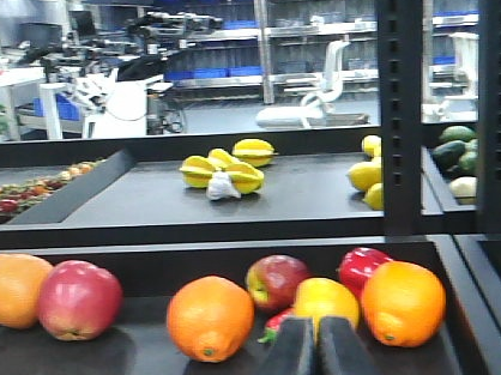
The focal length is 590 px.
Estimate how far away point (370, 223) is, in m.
0.885
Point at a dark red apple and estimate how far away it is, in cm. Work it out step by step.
Location: (80, 294)
Edges: (63, 339), (94, 265)
Span in the image = sqrt((94 - 63)^2 + (339 - 265)^2) = 80 px
Actual span ≈ 9.2 cm
Depth = focal length * actual span / span in the image = 590 * 9.2 / 80 = 67.8 cm
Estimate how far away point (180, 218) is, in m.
1.140
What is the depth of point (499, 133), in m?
0.755
